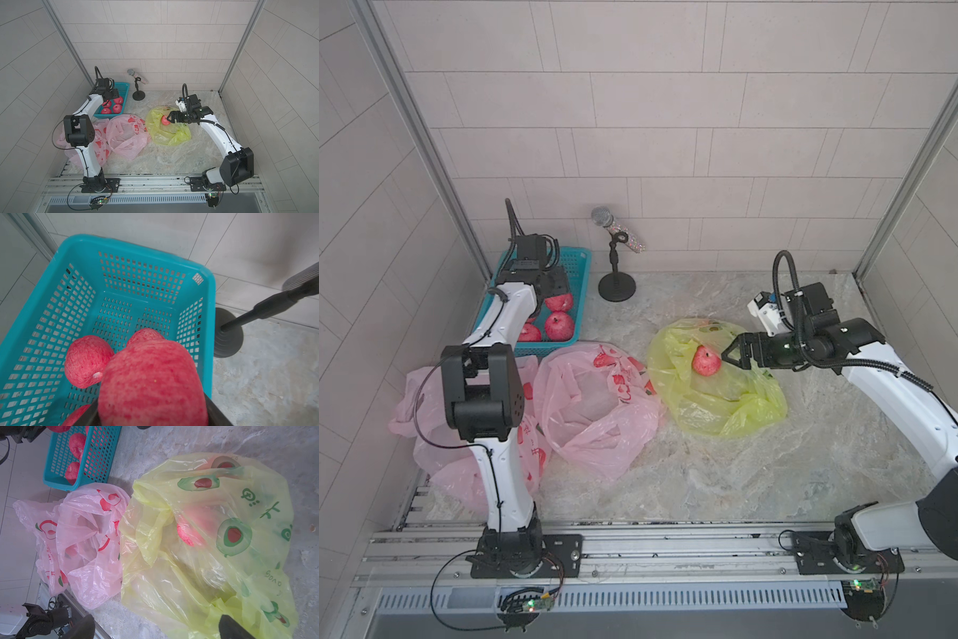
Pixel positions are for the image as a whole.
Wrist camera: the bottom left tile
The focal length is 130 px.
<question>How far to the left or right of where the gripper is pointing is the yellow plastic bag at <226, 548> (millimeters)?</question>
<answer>right: 80</answer>
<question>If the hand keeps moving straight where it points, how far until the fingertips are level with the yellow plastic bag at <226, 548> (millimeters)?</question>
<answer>70</answer>
